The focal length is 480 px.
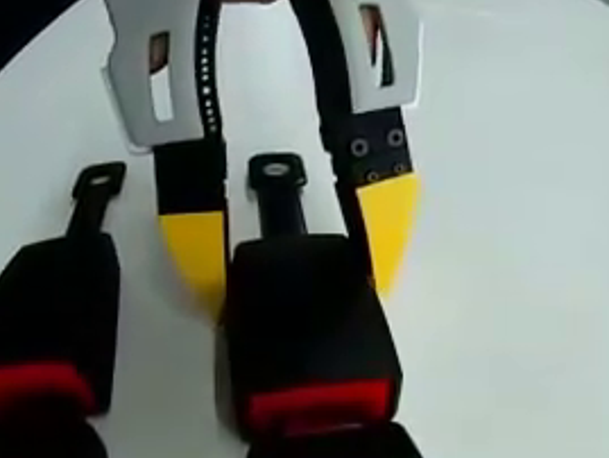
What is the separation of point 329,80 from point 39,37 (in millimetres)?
553

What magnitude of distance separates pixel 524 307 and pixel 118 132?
0.261m

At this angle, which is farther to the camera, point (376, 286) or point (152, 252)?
point (152, 252)

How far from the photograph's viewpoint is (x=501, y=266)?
21.3cm

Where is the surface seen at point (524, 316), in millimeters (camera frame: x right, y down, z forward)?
(95, 34, 190)

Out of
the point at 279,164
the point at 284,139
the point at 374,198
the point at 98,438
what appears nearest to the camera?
the point at 98,438

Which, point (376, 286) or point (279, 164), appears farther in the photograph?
point (279, 164)

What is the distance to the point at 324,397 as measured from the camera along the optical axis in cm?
13.1

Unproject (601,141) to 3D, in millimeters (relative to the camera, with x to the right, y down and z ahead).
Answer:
(225, -80, 319)

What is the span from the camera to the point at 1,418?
0.123 meters

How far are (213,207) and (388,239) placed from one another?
0.203ft

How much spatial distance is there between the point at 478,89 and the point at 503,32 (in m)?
0.196

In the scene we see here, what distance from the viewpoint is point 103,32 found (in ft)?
1.643

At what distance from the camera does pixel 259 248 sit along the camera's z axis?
0.574ft

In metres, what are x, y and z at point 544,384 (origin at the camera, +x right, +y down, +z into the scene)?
(0.094, 0.057, 0.163)

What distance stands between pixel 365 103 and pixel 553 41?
1.573 ft

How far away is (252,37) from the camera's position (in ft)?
1.473

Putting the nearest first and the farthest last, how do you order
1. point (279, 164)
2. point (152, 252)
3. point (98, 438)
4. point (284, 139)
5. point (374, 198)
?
point (98, 438) < point (374, 198) < point (152, 252) < point (279, 164) < point (284, 139)

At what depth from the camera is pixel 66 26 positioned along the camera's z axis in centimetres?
55.3

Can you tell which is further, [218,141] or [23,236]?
[23,236]

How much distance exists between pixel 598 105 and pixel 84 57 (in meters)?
0.485

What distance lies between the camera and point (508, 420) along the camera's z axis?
0.493 feet

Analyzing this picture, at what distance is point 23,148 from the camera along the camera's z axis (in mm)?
297
